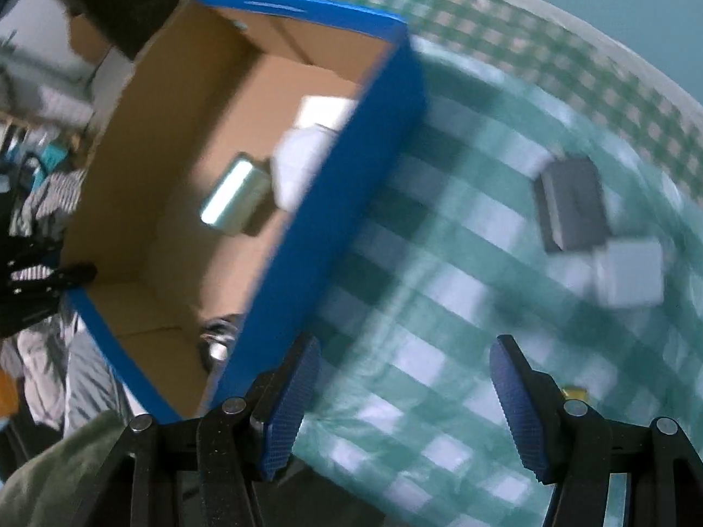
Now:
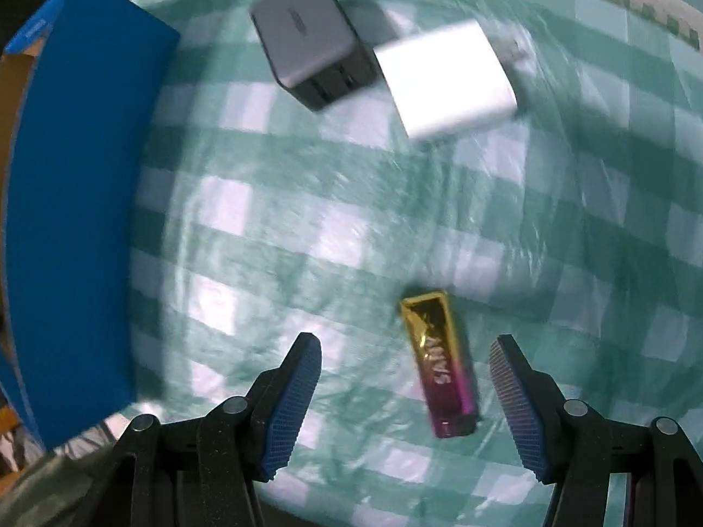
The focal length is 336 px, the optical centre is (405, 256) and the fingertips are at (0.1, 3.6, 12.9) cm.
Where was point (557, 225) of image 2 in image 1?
[645, 363]
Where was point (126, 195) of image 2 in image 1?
[346, 237]
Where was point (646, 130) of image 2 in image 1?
out of view
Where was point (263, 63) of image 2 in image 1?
[521, 198]
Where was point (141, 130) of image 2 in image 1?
[376, 184]
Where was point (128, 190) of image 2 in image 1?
[349, 233]
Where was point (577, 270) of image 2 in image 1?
[646, 390]
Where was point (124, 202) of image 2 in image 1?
[342, 243]
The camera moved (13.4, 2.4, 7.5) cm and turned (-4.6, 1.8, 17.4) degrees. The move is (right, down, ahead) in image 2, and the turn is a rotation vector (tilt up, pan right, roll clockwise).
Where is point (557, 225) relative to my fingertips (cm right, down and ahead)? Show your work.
Match in image 1: (645, 363)
Lens distortion: too large to triangulate
Depth ≈ 14.7 cm
Right of the camera ≈ 7.2 cm
Down from the camera ≈ -1.5 cm
From the fingertips = (right, down, depth) − fingertips = (7.2, -1.5, 14.7) − (0.1, 3.6, 12.9) = (7.1, -5.1, 1.8) cm
Is that point where the fingertips would close? no
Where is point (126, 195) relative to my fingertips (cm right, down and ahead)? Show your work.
Match in image 1: (346, 237)
Lens distortion: too large to triangulate
Depth ≈ 16.6 cm
Right of the camera ≈ -18.9 cm
Down from the camera ≈ -4.2 cm
From the fingertips = (right, down, depth) − fingertips = (-18.9, -4.2, 16.6) − (0.1, 3.6, 12.9) = (-19.0, -7.8, 3.7) cm
Is that point where the fingertips would close? no
